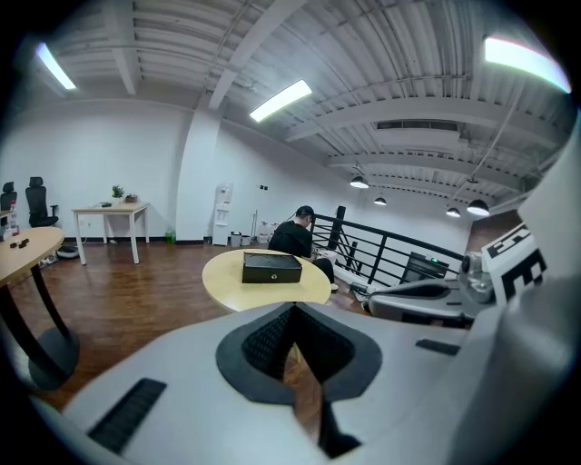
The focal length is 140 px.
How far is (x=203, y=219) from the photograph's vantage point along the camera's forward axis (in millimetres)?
2390

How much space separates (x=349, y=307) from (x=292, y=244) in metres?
1.058

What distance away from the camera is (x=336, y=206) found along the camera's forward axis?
4960 millimetres

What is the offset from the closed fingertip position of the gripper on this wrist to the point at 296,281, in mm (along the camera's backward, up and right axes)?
(-456, -149, 8)

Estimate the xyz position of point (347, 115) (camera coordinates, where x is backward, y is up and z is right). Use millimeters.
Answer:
(-1787, 1983, 915)

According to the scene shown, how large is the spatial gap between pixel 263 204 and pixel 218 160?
55.91 inches

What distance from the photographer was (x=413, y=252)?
4260 mm

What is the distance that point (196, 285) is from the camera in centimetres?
130.1

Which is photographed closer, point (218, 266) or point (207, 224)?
point (218, 266)

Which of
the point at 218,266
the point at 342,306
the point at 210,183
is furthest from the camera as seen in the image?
the point at 210,183

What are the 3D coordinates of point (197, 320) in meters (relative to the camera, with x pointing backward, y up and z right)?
(-0.888, -0.716, -0.788)

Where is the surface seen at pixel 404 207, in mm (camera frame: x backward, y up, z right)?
(-4543, 1051, 4464)

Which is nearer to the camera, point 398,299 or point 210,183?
point 398,299

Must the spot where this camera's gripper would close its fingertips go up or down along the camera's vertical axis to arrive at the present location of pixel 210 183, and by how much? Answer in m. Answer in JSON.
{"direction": "up", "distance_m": 1.061}

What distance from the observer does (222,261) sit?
627mm

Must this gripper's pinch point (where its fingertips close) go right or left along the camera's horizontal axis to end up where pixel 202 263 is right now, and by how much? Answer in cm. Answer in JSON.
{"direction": "left", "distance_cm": 132.4}

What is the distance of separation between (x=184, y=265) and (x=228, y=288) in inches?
68.35

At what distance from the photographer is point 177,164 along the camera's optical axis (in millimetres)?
1895

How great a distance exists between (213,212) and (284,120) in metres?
2.535

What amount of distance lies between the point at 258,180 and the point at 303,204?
1.550 metres

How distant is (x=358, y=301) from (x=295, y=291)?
1.557m

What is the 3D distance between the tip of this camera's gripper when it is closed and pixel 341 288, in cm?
209.5

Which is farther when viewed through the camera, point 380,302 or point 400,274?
point 400,274

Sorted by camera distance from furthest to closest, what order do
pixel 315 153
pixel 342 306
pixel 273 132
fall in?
1. pixel 315 153
2. pixel 273 132
3. pixel 342 306

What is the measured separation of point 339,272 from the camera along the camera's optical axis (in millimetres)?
2245

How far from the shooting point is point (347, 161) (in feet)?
11.629

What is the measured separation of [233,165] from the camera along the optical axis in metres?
2.581
